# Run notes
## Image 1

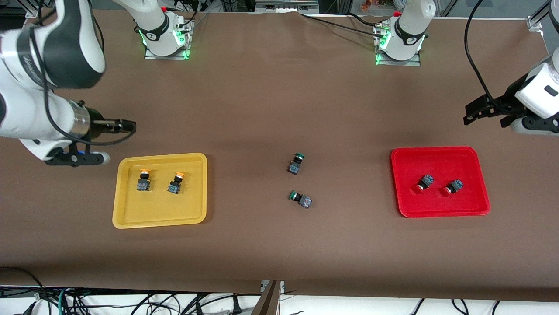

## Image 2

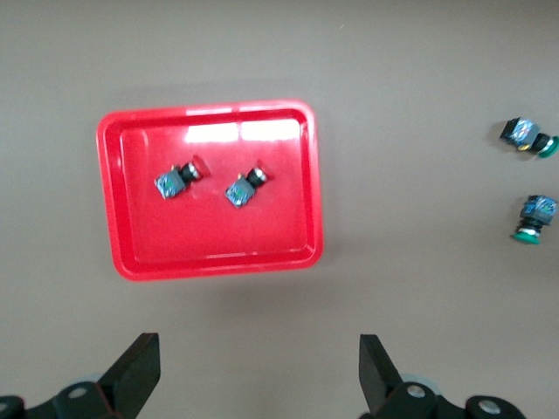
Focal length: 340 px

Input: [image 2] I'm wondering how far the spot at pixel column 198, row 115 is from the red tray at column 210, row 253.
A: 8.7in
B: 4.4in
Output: A
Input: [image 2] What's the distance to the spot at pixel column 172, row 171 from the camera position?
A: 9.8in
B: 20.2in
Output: B
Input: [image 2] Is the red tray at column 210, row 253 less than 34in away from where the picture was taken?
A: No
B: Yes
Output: B
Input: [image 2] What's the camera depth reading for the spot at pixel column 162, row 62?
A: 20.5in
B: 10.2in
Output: A
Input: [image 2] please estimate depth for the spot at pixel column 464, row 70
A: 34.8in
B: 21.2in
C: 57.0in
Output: B
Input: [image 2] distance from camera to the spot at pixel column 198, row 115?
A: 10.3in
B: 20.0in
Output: B
